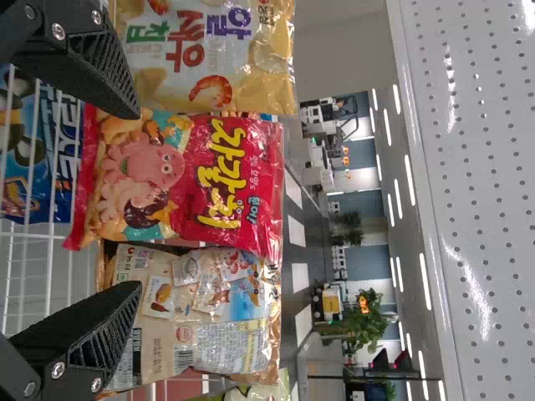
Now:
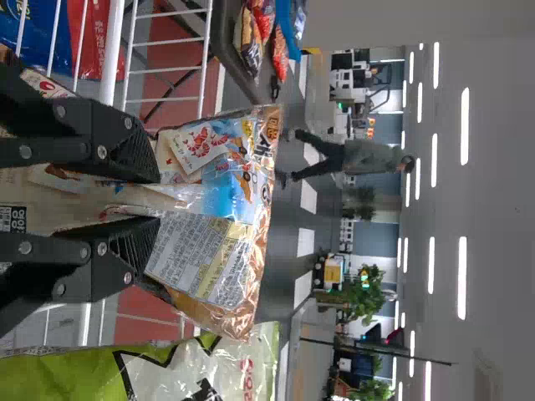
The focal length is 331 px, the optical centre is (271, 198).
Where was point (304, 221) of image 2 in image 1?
[296, 256]
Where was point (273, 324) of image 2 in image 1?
[284, 369]
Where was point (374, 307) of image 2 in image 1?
[377, 331]
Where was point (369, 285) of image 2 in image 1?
[368, 310]
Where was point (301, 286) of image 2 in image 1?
[302, 322]
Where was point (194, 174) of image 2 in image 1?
[228, 290]
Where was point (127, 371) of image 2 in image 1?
out of view
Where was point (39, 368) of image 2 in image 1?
out of view
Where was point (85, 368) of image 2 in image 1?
out of view
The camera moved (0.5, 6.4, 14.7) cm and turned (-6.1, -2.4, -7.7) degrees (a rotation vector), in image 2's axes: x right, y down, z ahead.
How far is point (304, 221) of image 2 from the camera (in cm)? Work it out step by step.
In image 1: (296, 256)
Lens distortion: small
With the camera's turn undone = (296, 256) rotated by (6.1, 2.4, 7.7) degrees = (304, 224)
Parallax in y = 224 - 221 = 3 px, too small to triangulate
Depth by eye: about 562.0 cm
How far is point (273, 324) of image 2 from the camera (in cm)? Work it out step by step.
In image 1: (284, 369)
Lens distortion: small
With the camera's turn undone = (284, 369) rotated by (6.1, 2.4, 7.7) degrees = (277, 328)
Parallax in x = 277 - 273 = 4 px, too small to triangulate
Depth by eye: about 25.8 cm
